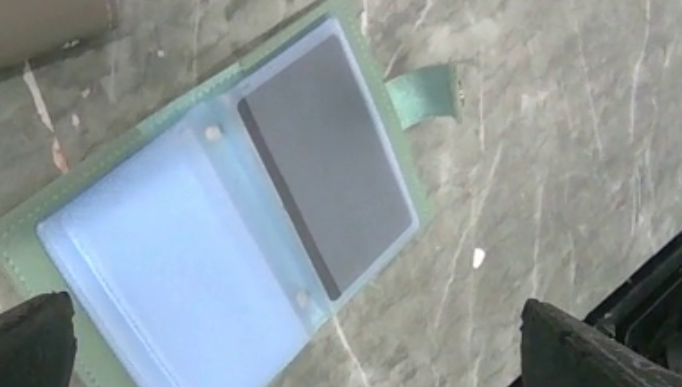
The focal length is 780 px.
In this image, the depth of the point at (351, 288) is roughly twelve inches.
The distance from the camera to the point at (27, 368) is five inches.
Between the point at (549, 251) and the point at (94, 134), the more distant from the lens is the point at (549, 251).
In this image, the depth of the point at (429, 288) is roughly fourteen inches.
